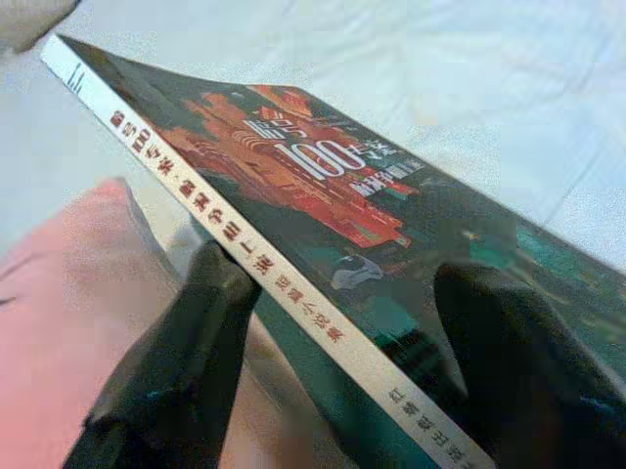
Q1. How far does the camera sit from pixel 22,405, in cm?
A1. 12.6 centimeters

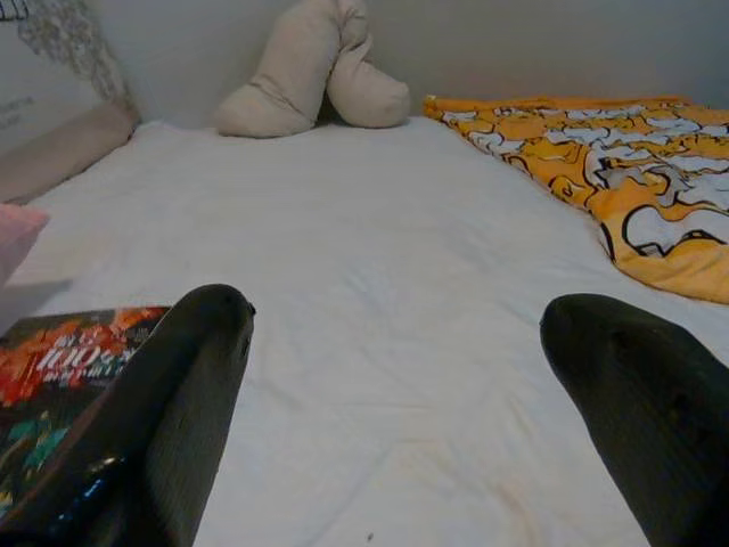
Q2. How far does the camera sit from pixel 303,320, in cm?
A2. 44.3 centimeters

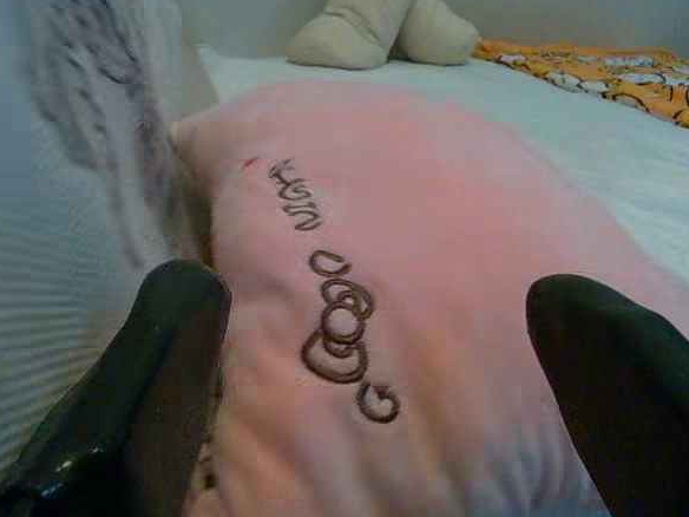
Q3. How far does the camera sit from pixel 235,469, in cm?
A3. 13.1 centimeters

